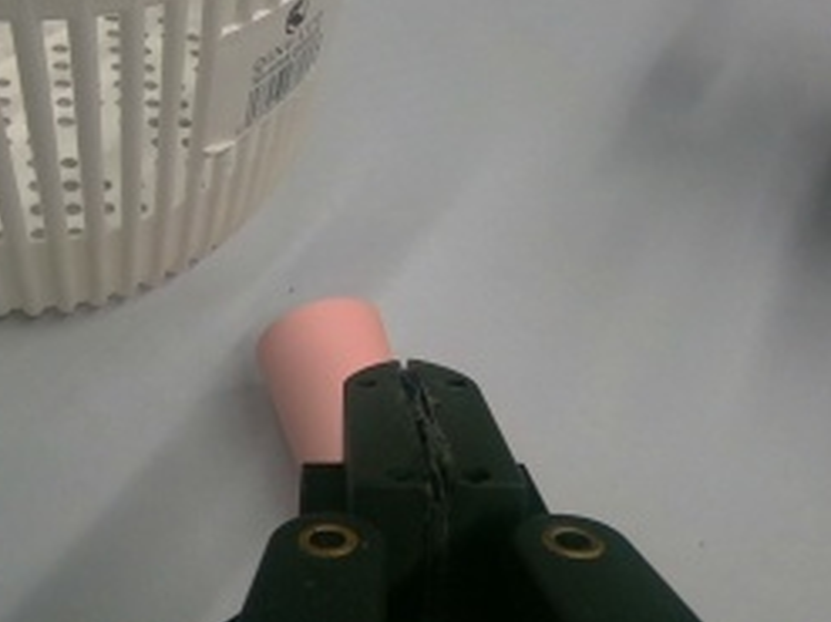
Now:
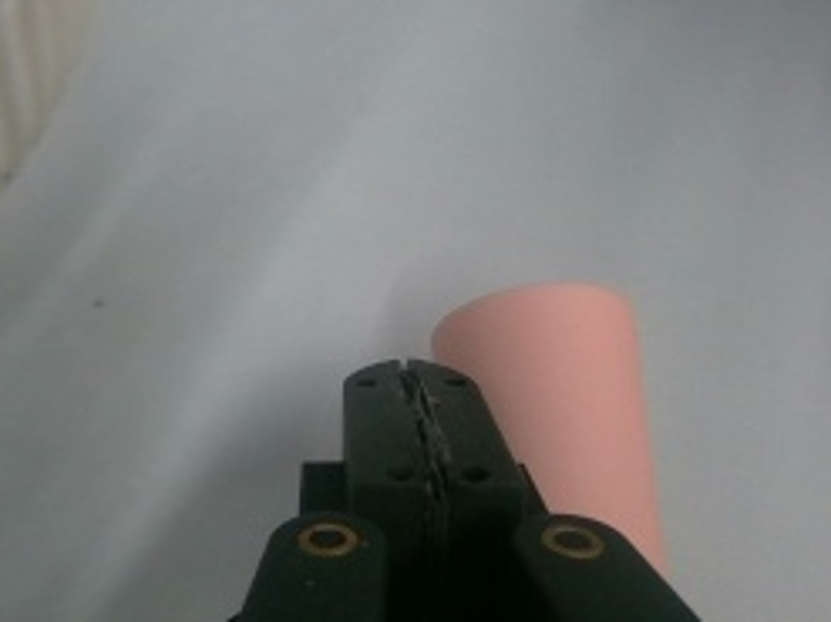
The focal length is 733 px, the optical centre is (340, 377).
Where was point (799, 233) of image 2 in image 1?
[729, 313]
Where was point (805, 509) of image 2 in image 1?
[722, 473]
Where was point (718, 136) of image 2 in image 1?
[676, 250]
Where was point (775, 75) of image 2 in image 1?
[719, 219]
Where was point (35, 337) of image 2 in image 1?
[254, 304]
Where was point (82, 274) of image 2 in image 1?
[281, 275]
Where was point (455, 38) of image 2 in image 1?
[507, 176]
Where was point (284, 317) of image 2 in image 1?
[395, 314]
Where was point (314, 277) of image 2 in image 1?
[414, 295]
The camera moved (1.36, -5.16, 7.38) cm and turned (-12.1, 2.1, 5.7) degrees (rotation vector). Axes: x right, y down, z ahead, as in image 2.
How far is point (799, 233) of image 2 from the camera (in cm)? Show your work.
Match in image 1: (729, 313)
Lens distortion: small
Corrected for the turn = (729, 313) rotated by (12.1, -2.1, -5.7) degrees = (696, 116)
Disparity in y = 116 - 233 = -117 px
Pixels from centre = 116 - 377 = -261 px
Depth = (focal length * move down - pixels from centre * move ahead) / disparity = (733 * (-5.16) - (-261) * 7.38) / (-117) = (-3782.28 - (-1926.18)) / (-117) = -1856.1 / (-117) = 15.9 cm
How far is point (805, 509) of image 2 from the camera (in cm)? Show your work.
Match in image 1: (722, 473)
Lens distortion: small
Corrected for the turn = (722, 473) rotated by (12.1, -2.1, -5.7) degrees = (688, 281)
Disparity in y = 281 - 509 = -228 px
Pixels from centre = 281 - 377 = -96 px
Depth = (focal length * move down - pixels from centre * move ahead) / disparity = (733 * (-5.16) - (-96) * 7.38) / (-228) = (-3782.28 - (-708.48)) / (-228) = -3073.8 / (-228) = 13.5 cm
